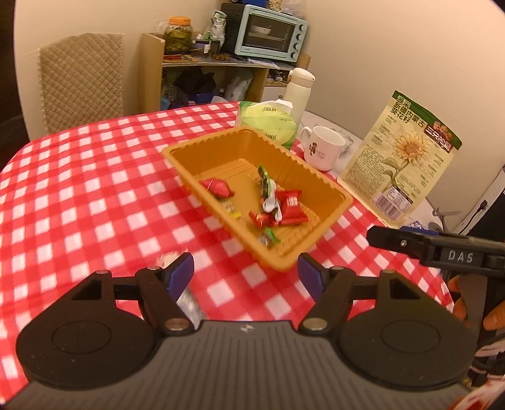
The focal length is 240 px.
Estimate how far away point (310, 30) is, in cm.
113.1
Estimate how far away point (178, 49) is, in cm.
99.2
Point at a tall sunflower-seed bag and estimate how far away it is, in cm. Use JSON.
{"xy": [402, 157], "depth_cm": 42.0}
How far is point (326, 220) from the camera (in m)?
0.330
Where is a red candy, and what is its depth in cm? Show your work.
Pixel: (218, 187)
Edge pixels: (208, 179), (230, 197)
Span in the image = √((230 − 208)² + (197 − 179)²) = 28 px
Actual span ≈ 4.6 cm
Depth = focal length × actual span / span in the image = 240 × 4.6 / 28 = 39.4 cm
